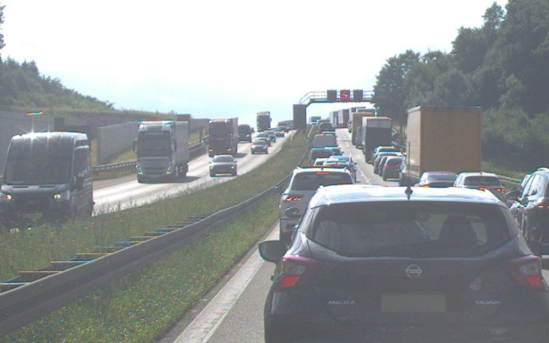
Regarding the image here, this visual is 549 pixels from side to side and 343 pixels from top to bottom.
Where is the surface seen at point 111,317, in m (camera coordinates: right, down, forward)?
(-1.37, 1.23, 17.48)

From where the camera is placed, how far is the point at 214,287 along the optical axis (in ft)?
82.6

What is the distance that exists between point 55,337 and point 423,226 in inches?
174

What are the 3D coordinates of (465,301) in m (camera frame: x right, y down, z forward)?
(1.08, 0.74, 11.71)

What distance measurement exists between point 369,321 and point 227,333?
8543 mm

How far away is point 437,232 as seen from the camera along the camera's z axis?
460 inches

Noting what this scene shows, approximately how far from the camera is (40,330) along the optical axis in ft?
50.3

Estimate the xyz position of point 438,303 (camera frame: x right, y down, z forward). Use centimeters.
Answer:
(92, 74, 1165)

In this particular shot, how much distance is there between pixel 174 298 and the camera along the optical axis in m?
21.0

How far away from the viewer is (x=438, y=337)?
11592mm

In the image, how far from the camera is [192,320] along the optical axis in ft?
70.4

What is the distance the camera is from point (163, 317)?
19608 mm

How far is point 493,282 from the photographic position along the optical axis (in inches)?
463

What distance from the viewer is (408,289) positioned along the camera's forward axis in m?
11.6
